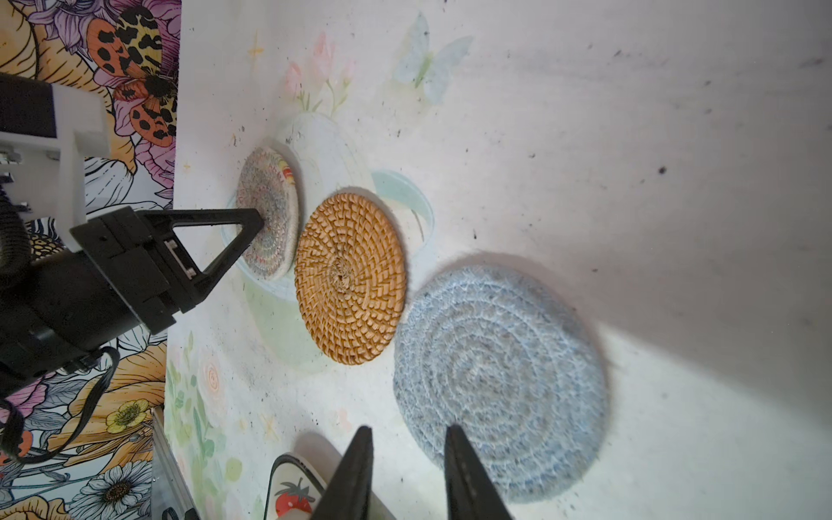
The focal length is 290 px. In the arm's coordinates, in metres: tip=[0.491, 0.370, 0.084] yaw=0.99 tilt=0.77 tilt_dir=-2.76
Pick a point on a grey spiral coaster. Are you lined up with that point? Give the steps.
Grey spiral coaster: at (499, 382)
Going straight down, the gripper lands at: (479, 381)
Offset right in the image ≈ 0.010 m
Offset up in the image ≈ 0.002 m
Image right, in the arm's axes = (cos(yaw), sin(yaw)) = (cos(0.99), sin(0.99)) = (0.549, 0.836)
Image up, in the arm's axes = (-sin(yaw), cos(yaw)) = (-0.836, 0.549)
Move = offset right × image right + offset up × image up = 0.010 × (0.549, 0.836) + 0.002 × (-0.836, 0.549) = (0.004, 0.009) m
Goal = tip + move = (0.491, 0.370) + (0.004, 0.009) = (0.495, 0.379) m
Distance to move = √(0.004² + 0.009²) = 0.010 m
Lined up (within 0.02 m)? 0.010 < 0.02, so yes
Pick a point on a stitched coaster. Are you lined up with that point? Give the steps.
Stitched coaster: at (272, 189)
Going straight down, the gripper lands at: (479, 381)
Offset right in the image ≈ -0.180 m
Offset up in the image ≈ 0.109 m
Image right, in the arm's axes = (cos(yaw), sin(yaw)) = (cos(0.99), sin(0.99)) = (0.549, 0.836)
Image up, in the arm's axes = (-sin(yaw), cos(yaw)) = (-0.836, 0.549)
Move = offset right × image right + offset up × image up = -0.180 × (0.549, 0.836) + 0.109 × (-0.836, 0.549) = (-0.190, -0.091) m
Goal = tip + move = (0.491, 0.370) + (-0.190, -0.091) = (0.301, 0.279) m
Distance to move = √((-0.190)² + (-0.091)²) = 0.211 m
Lined up (within 0.02 m)? 0.211 ≥ 0.02, so no
